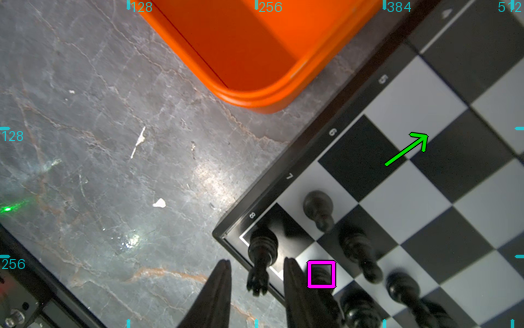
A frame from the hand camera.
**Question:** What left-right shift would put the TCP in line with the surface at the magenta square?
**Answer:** About 39 millimeters right, I think.

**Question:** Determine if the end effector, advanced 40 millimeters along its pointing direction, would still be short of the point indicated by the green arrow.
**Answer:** Nope

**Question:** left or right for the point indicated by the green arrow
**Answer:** Hmm, right.

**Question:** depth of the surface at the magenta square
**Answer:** I'd say 106 millimeters.

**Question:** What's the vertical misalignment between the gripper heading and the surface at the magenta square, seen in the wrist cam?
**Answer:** Approximately 14 millimeters down.

